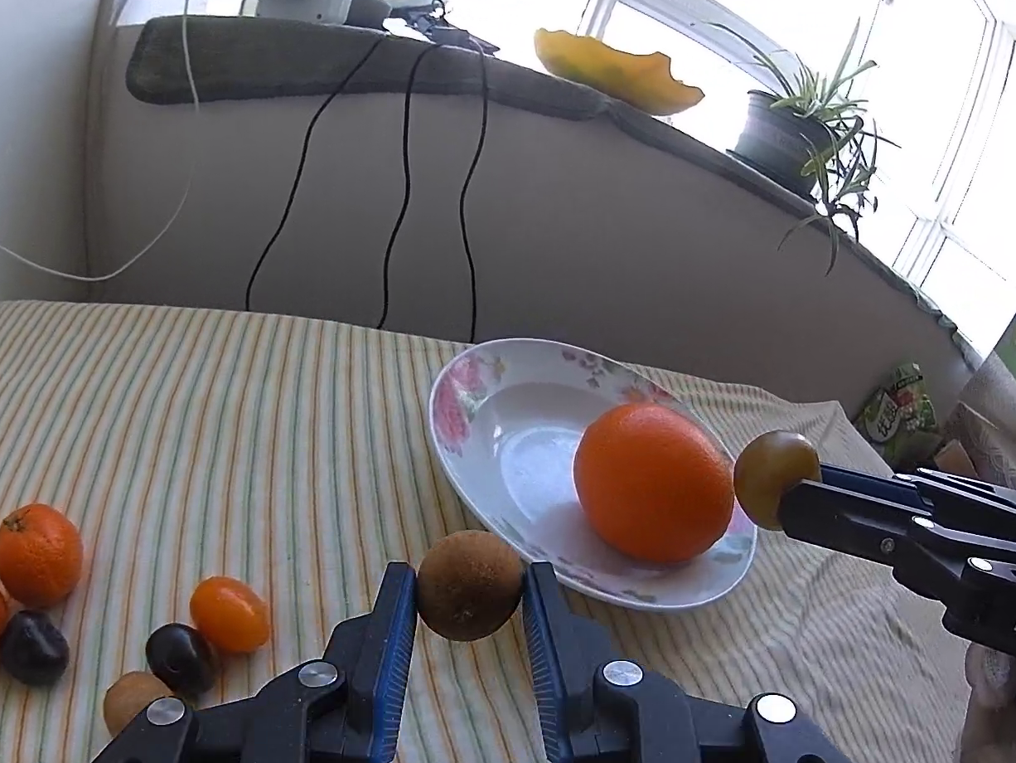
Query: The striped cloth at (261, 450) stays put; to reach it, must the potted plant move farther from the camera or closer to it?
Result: closer
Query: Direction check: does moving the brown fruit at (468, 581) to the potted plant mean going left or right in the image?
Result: right
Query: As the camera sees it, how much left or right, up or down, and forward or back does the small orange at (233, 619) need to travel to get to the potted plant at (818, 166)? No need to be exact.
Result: 17 inches to the right, 14 inches up, 9 inches forward
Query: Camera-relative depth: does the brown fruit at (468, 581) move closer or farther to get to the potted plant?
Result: farther
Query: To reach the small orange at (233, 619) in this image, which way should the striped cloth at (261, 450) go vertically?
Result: down
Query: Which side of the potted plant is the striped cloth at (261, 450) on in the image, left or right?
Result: left
